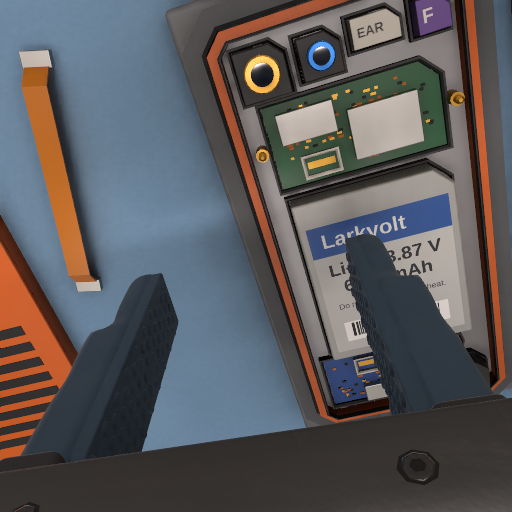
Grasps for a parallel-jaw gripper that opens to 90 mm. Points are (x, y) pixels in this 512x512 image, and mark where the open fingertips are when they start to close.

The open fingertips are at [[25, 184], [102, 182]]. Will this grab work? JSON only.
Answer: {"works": true}

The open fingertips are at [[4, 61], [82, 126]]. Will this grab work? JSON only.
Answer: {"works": false, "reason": "slips"}

